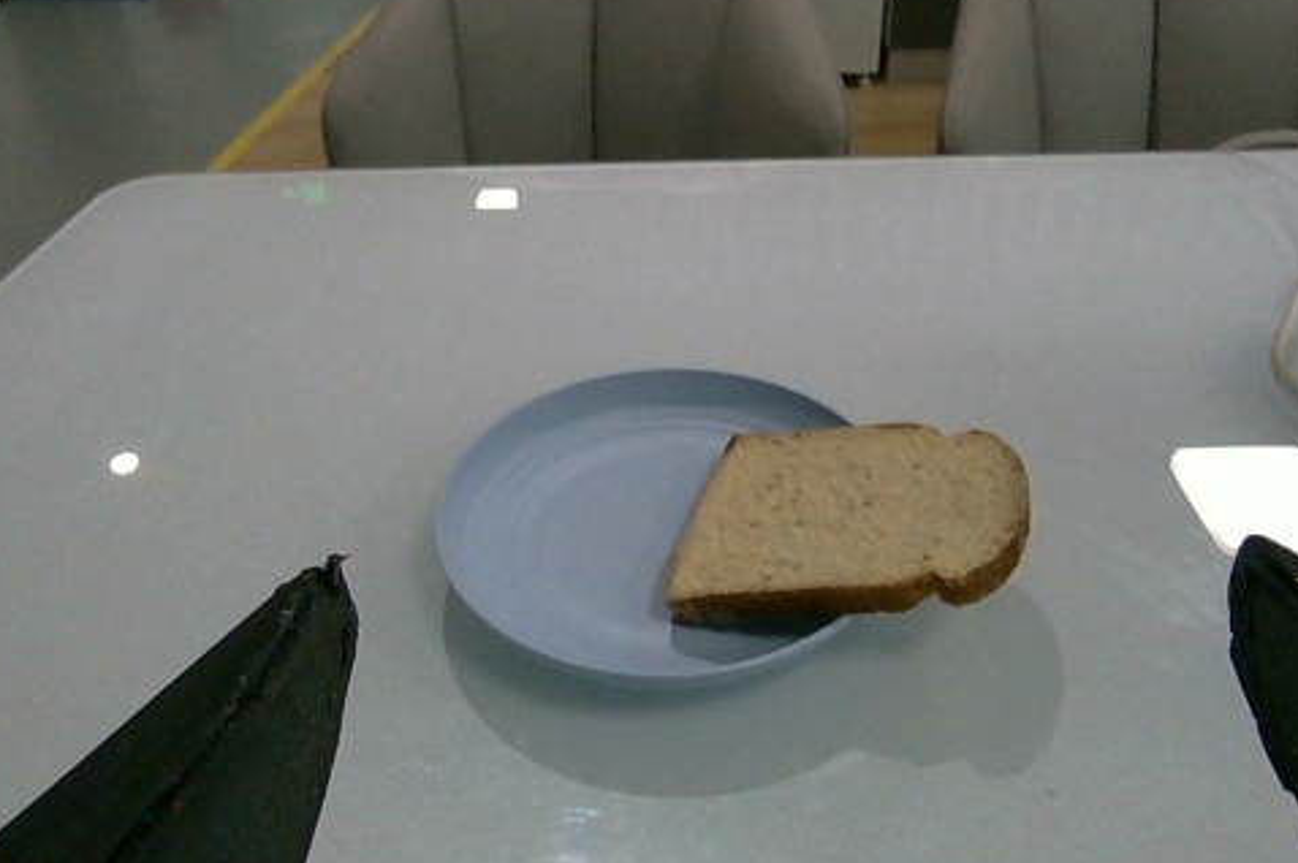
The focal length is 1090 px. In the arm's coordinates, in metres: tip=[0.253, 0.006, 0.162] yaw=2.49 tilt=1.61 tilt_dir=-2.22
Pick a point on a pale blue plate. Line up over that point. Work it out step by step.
Pale blue plate: pixel (568, 522)
Spot straight below the gripper: below the picture
Gap right in the picture ≈ -0.044 m
Gap up in the picture ≈ 0.306 m
Picture right, in the arm's axes = (cos(yaw), sin(yaw)) = (cos(2.49), sin(2.49)) = (-0.795, 0.606)
Picture up, in the arm's axes = (-sin(yaw), cos(yaw)) = (-0.606, -0.795)
Move = gap right × picture right + gap up × picture up = -0.044 × (-0.795, 0.606) + 0.306 × (-0.606, -0.795) = (-0.150, -0.270) m
Target = tip + move = (0.253, 0.006) + (-0.150, -0.270) = (0.103, -0.264) m
Length of the move = √((-0.150)² + (-0.270)²) = 0.309 m
Lined up before moving (within 0.02 m)? 0.309 ≥ 0.02, so no
